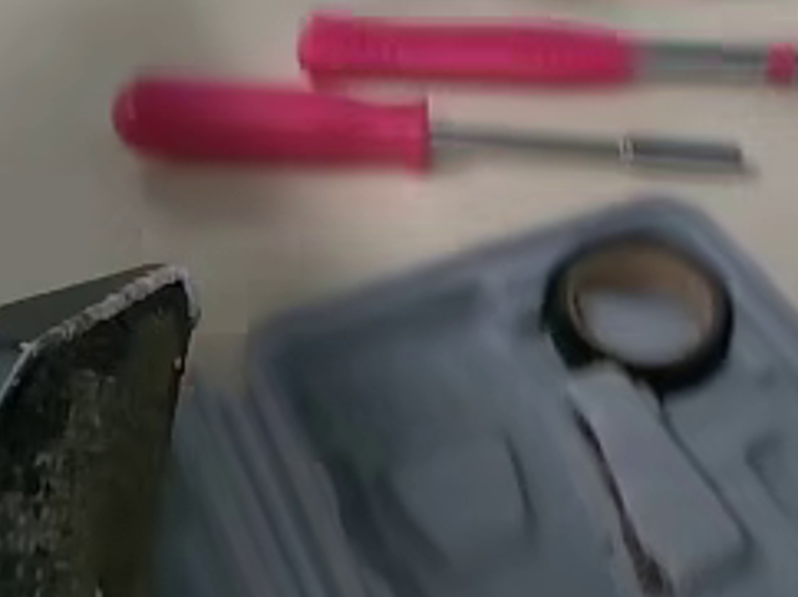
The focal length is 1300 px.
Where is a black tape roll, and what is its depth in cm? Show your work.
Position in the image: (638, 262)
Edge pixels: (547, 282), (731, 336)
Size in pixels = √((731 - 547)² + (336 - 282)²) = 192 px
Physical size ≈ 4.5 cm
Depth = focal length · physical size / size in pixels = 1300 · 4.5 / 192 = 30.5 cm
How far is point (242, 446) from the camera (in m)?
0.265
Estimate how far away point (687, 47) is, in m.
0.396
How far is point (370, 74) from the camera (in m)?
0.386
